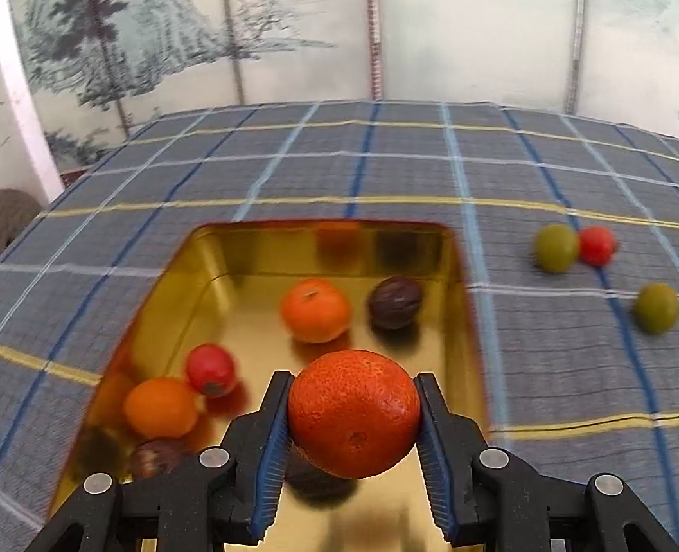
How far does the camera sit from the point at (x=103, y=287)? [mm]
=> About 297 mm
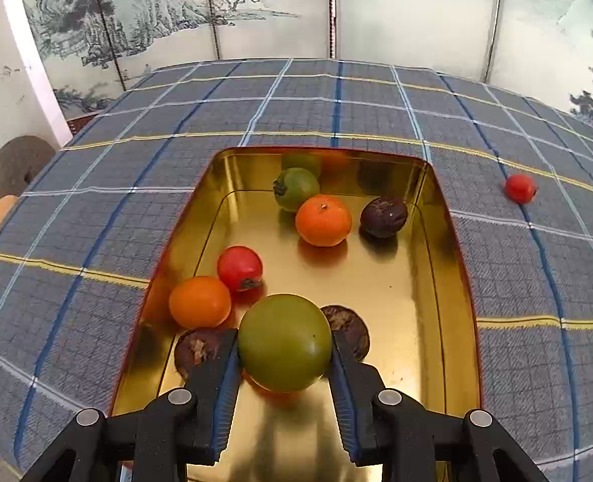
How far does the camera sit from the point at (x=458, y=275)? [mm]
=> About 164 mm
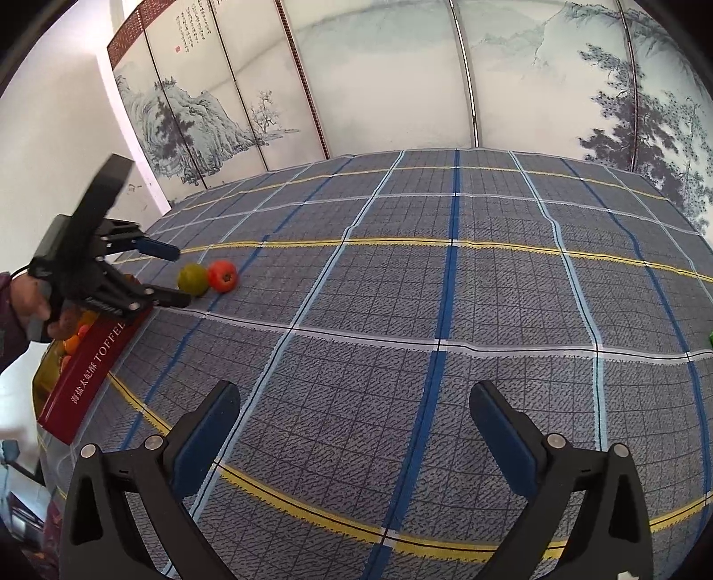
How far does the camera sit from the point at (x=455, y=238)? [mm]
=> About 227 mm
